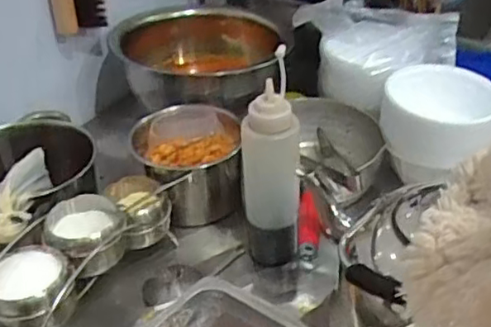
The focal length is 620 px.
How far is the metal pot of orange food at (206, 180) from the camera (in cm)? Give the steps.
Endpoints: (184, 104), (184, 227)
Actual size ≈ 17.5 cm
Size in pixels = 227 − 104 = 123 px
Depth = focal length × actual size / size in pixels = 620 × 17.5 / 123 = 88.2 cm
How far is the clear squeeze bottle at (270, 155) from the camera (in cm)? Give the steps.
Endpoints: (279, 45), (279, 265)
Actual size ≈ 26.6 cm
Size in pixels = 265 − 45 = 220 px
Depth = focal length × actual size / size in pixels = 620 × 26.6 / 220 = 75.0 cm
